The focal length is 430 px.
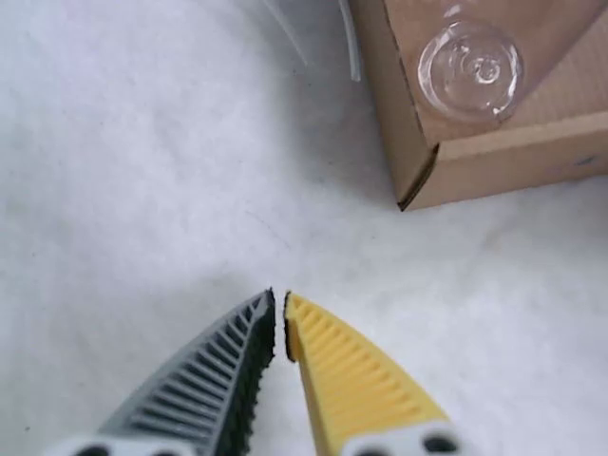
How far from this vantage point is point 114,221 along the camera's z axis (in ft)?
0.528

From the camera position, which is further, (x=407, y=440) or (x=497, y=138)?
(x=497, y=138)

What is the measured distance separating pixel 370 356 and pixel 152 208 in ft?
0.334

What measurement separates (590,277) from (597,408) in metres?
0.042

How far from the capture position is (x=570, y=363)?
140 millimetres

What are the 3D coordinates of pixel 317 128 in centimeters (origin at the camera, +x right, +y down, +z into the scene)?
(0.5, -3.8, 16.2)

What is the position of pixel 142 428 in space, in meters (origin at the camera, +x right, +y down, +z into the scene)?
(-0.030, 0.037, 0.080)

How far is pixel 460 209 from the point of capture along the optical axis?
15.3 cm

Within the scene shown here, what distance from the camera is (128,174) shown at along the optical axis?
164 mm

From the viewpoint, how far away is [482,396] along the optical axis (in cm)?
14.1

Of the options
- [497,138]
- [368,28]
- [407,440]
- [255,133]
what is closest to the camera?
[407,440]

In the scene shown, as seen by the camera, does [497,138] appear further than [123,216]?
No

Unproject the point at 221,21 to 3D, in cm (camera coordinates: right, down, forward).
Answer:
(-3.3, -8.4, 17.3)

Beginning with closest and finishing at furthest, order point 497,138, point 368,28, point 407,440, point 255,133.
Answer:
1. point 407,440
2. point 497,138
3. point 368,28
4. point 255,133

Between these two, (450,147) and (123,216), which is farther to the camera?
(123,216)

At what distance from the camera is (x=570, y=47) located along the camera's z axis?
162 mm

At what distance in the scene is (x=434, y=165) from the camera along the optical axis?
0.102 metres

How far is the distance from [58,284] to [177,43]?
0.104m

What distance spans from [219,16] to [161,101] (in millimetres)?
42

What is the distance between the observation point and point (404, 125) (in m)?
0.117

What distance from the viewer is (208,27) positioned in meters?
0.173

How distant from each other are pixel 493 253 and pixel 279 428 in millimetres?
94

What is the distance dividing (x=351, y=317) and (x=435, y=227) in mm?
44
